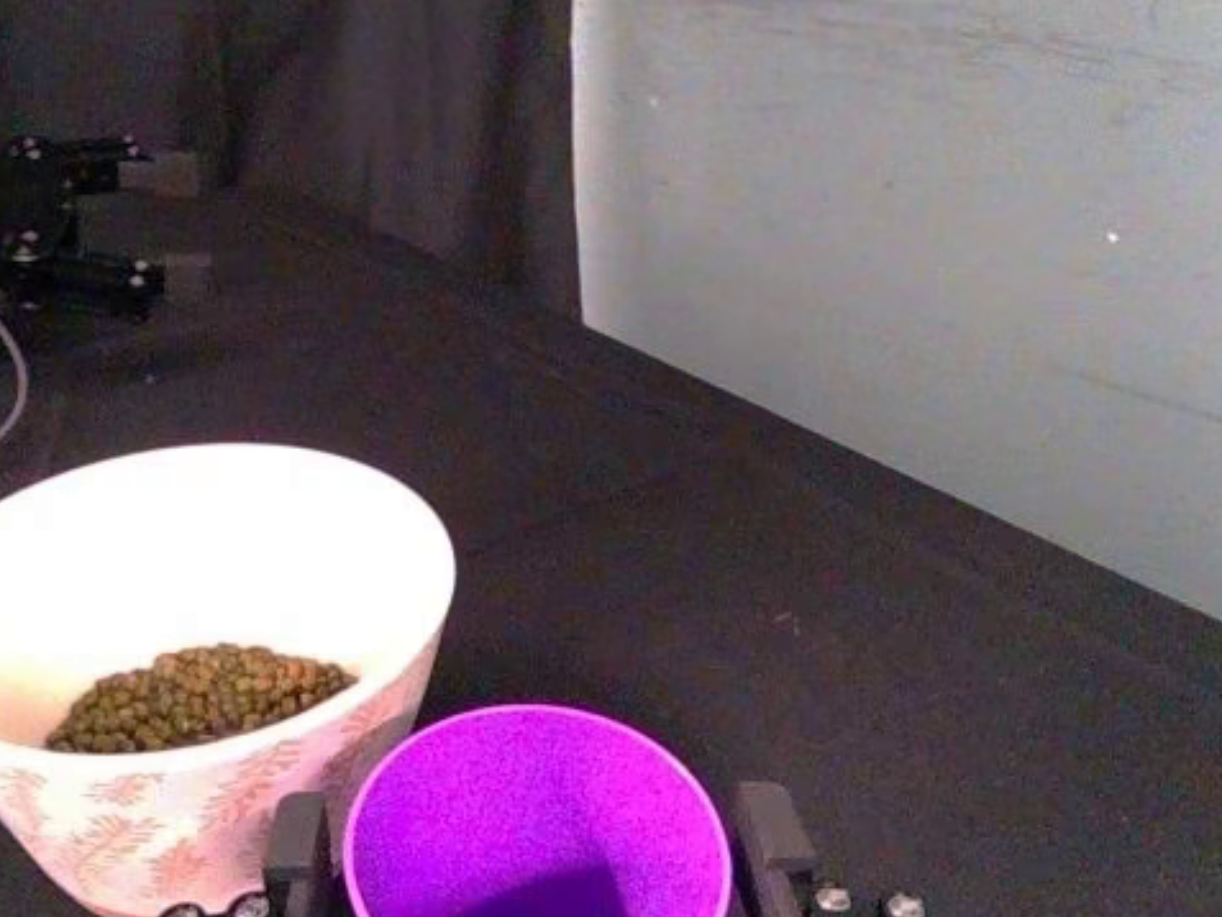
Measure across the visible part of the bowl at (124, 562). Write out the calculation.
True size ~ 13.0 cm
Edge pixels: (0, 818), (391, 479)
Apparent size = sqrt((391 - 0)**2 + (818 - 479)**2) = 517 px
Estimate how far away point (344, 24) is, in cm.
88.6
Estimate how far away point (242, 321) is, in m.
0.61
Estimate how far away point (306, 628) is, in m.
0.31
